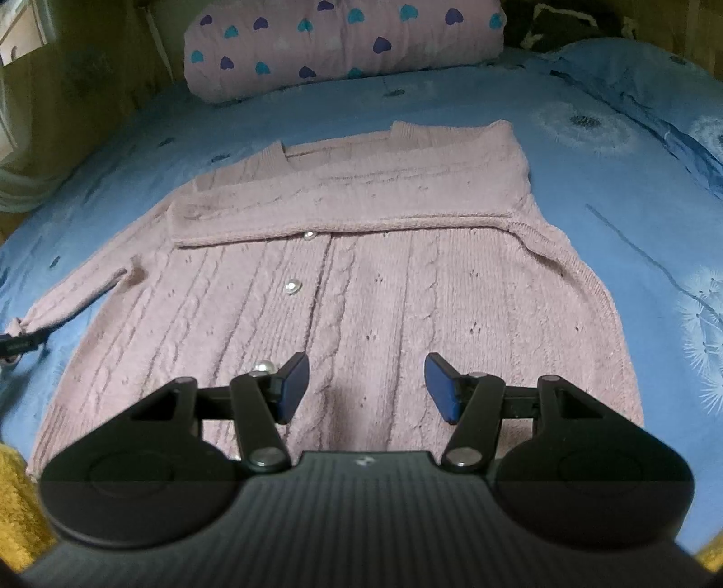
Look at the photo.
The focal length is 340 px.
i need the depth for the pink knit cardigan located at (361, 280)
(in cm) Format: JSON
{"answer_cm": 24.1}
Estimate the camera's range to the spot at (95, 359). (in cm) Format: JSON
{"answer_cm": 22.0}
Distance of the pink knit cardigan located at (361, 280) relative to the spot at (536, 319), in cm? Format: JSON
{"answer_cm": 12.3}
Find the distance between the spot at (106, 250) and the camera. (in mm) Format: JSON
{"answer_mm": 372}
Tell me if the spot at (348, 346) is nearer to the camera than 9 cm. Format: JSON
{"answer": false}
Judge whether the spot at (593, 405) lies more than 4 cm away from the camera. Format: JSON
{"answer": true}
